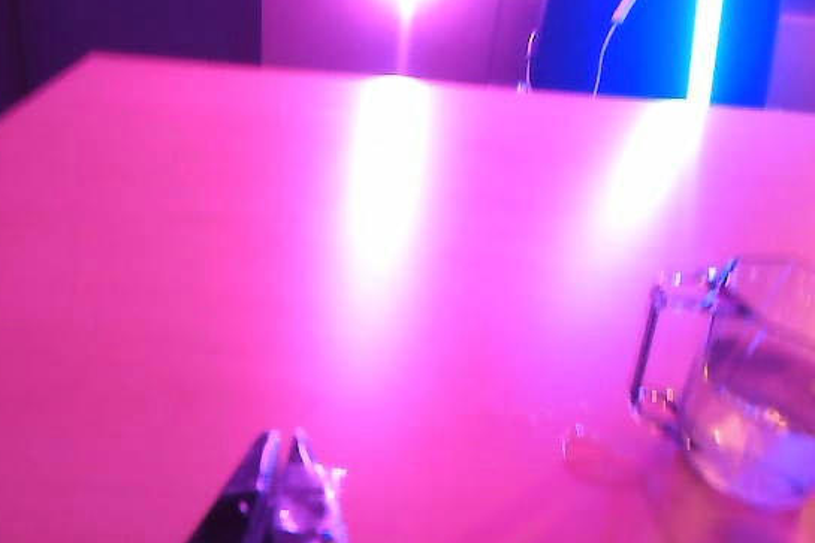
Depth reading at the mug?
About 311 millimeters.
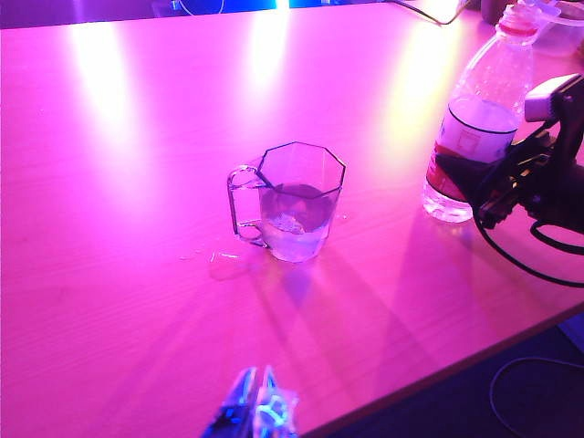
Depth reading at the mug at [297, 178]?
About 420 millimeters.
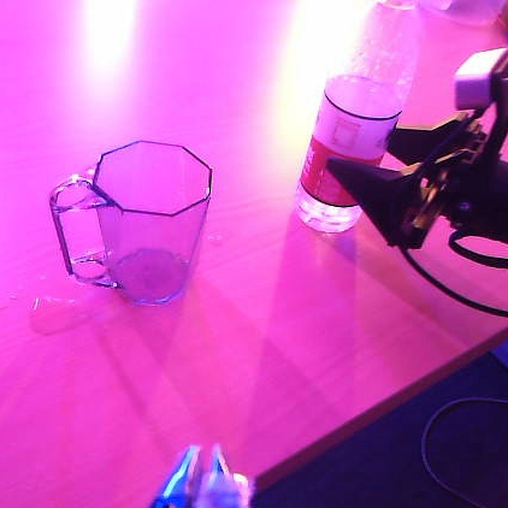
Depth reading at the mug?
About 410 millimeters.
